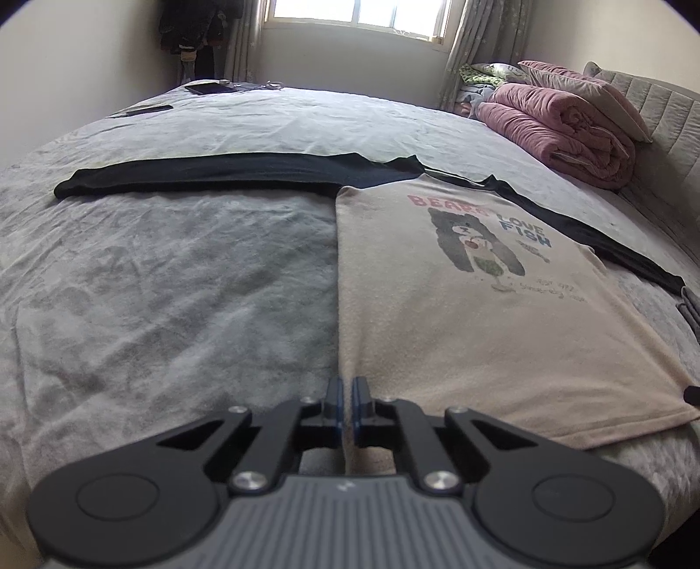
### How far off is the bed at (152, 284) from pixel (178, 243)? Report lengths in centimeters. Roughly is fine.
6 cm

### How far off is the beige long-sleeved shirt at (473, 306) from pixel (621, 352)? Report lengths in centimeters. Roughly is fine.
18 cm

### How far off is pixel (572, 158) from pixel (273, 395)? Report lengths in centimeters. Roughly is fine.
126 cm

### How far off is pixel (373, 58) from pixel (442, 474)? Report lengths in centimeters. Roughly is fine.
271 cm

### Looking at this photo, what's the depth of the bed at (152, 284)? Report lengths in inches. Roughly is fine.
9 in

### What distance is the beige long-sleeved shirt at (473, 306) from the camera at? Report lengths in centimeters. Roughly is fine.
25 cm

